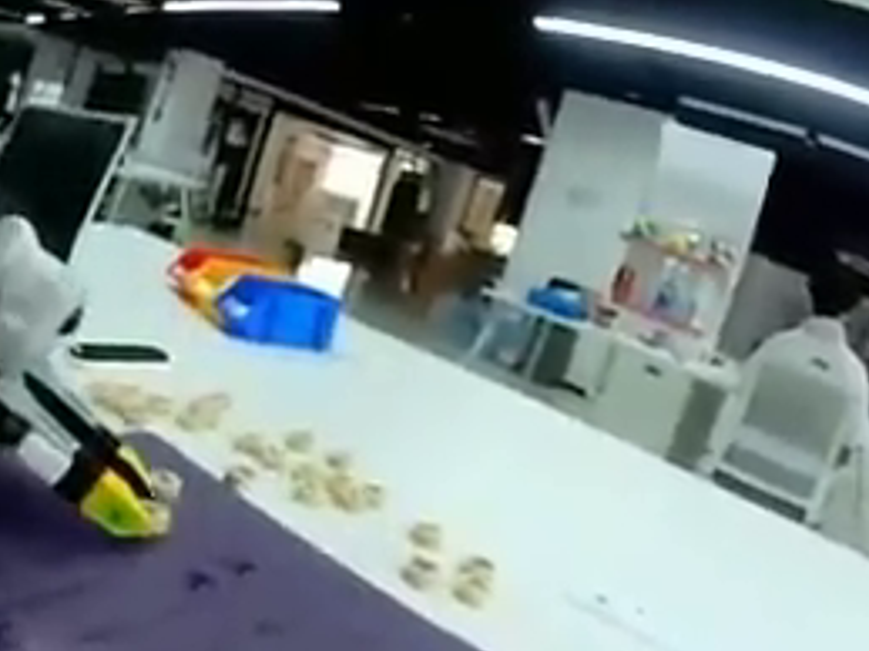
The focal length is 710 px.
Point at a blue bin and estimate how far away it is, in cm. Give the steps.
Position in the image: (263, 307)
Edges: (220, 302), (335, 321)
Span in the image = √((335 − 220)² + (321 − 302)²) = 117 px
Actual span ≈ 17.7 cm
Distance from the camera = focal length × actual span / span in the image = 710 × 17.7 / 117 = 107.4 cm
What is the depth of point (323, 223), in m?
5.17
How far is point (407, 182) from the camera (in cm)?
517.8
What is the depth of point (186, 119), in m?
4.85
